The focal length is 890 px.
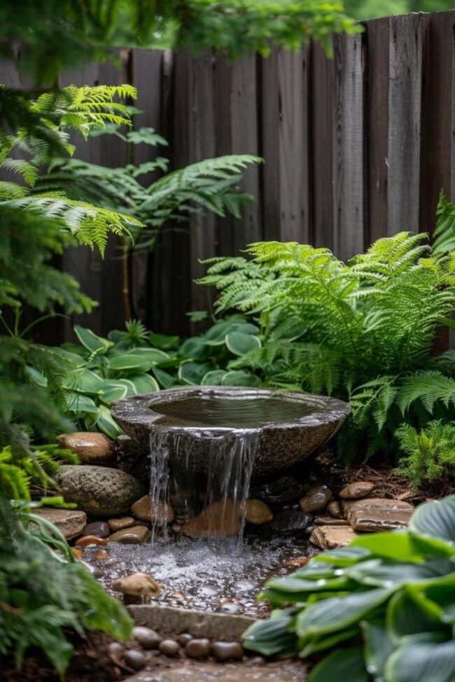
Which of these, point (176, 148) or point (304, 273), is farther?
point (176, 148)

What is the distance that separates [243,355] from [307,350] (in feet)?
1.76

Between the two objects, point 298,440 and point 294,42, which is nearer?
point 294,42

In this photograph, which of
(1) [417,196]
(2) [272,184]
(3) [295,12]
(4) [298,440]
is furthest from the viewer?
(2) [272,184]

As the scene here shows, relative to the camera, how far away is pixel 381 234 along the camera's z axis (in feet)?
17.1

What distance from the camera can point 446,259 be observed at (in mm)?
4727

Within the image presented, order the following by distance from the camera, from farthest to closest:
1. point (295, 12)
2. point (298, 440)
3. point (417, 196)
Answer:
1. point (417, 196)
2. point (298, 440)
3. point (295, 12)

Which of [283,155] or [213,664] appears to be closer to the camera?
[213,664]

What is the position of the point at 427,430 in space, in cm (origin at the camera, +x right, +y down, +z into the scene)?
(96, 43, 431)

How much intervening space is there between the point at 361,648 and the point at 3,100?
1725mm

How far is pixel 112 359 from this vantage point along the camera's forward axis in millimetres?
5602

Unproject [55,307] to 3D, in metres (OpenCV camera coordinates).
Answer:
(-1.23, -0.24, 6.40)

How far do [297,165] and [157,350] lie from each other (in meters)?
1.48

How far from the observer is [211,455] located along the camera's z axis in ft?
13.6

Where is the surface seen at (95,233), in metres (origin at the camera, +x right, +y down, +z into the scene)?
(-0.61, -0.49, 4.11)

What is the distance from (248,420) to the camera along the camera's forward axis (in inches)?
171

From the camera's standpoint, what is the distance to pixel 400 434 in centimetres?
434

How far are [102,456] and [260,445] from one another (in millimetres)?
1078

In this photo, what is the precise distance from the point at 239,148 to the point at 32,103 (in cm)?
258

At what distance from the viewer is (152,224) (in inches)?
236

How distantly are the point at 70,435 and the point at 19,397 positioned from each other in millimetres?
2589

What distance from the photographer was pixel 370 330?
462cm

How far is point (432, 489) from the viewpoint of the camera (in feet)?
13.7
